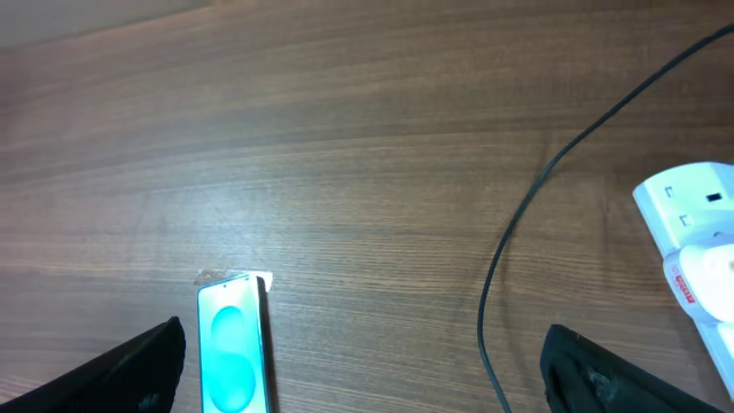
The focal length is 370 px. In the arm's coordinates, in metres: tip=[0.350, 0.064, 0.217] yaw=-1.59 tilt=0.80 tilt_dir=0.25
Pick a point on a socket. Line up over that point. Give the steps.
Socket: pixel (694, 224)
Spot straight below the gripper: (437, 337)
Error right in the image: about 0.181 m
Error up in the image: about 0.074 m
Image right, in the arm's axes = (cos(yaw), sin(yaw)) = (cos(-1.59), sin(-1.59)) = (-0.019, -1.000)
Image up, in the arm's axes = (-sin(yaw), cos(yaw)) = (1.000, -0.019)
Move = error right * image right + error up * image up = 0.181 * (-0.019, -1.000) + 0.074 * (1.000, -0.019) = (0.071, -0.182) m
New position = tip + move = (0.350, 0.064) + (0.071, -0.182) = (0.421, -0.118) m
Length of the move = sqrt(0.071^2 + (-0.182)^2) = 0.195 m
Already lined up (within 0.02 m)? 0.195 >= 0.02, so no
